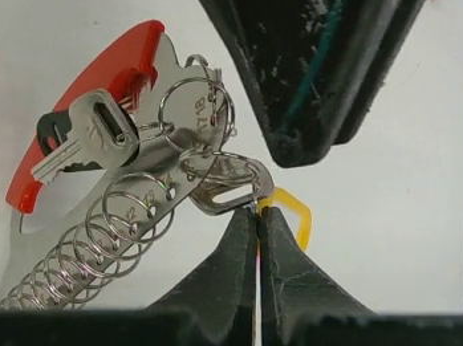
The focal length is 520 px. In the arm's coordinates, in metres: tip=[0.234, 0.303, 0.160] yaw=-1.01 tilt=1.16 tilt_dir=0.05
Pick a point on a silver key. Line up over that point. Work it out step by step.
Silver key: pixel (102, 137)
Going straight down, the gripper lands at: (31, 201)
Error right in the picture ≈ -0.024 m, after correcting for the viewing angle (in raw pixels, the point is right of the landing spot)
Error up in the picture ≈ 0.024 m
Picture right, in the arm's axes = (cos(yaw), sin(yaw)) = (cos(-1.01), sin(-1.01)) = (0.532, -0.847)
Picture up, in the arm's axes = (-sin(yaw), cos(yaw)) = (0.847, 0.532)
Move = error right * picture right + error up * picture up = -0.024 * (0.532, -0.847) + 0.024 * (0.847, 0.532) = (0.008, 0.033) m
Goal = tip + move = (0.234, 0.303) + (0.008, 0.033) = (0.242, 0.336) m
Distance to move = sqrt(0.008^2 + 0.033^2) = 0.034 m
Lined up to begin with (within 0.02 m)? 0.034 >= 0.02, so no
